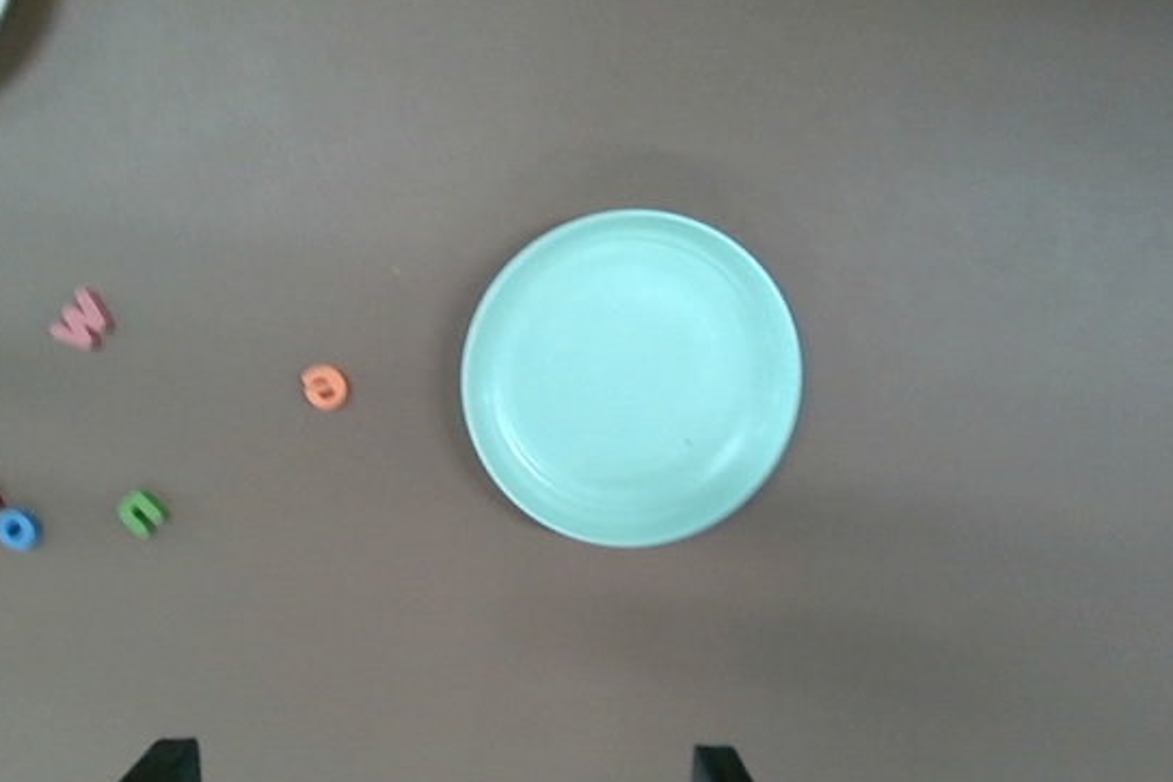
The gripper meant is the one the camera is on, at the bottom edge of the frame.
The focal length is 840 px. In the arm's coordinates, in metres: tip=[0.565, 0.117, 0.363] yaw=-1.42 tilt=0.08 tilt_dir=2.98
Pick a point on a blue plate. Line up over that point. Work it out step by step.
Blue plate: pixel (629, 374)
Spot straight below the gripper: (498, 448)
Offset right in the picture ≈ 0.079 m
Offset up in the picture ≈ 0.044 m
Picture right, in the arm's axes = (cos(yaw), sin(yaw)) = (cos(-1.42), sin(-1.42)) = (0.150, -0.989)
Picture up, in the arm's axes = (-sin(yaw), cos(yaw)) = (0.989, 0.150)
Move = offset right × picture right + offset up × picture up = 0.079 × (0.150, -0.989) + 0.044 × (0.989, 0.150) = (0.055, -0.072) m
Target = tip + move = (0.565, 0.117) + (0.055, -0.072) = (0.620, 0.045) m
Length of the move = √(0.055² + (-0.072)²) = 0.091 m
Lined up before moving (within 0.02 m)? 0.091 ≥ 0.02, so no
